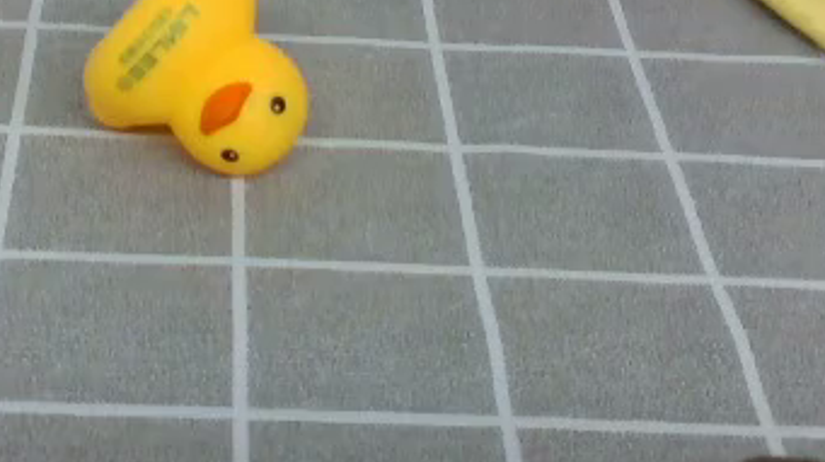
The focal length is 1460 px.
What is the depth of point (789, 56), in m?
0.356
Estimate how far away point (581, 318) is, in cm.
28.2
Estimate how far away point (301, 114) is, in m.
0.299
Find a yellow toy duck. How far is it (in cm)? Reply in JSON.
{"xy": [185, 64], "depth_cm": 29.0}
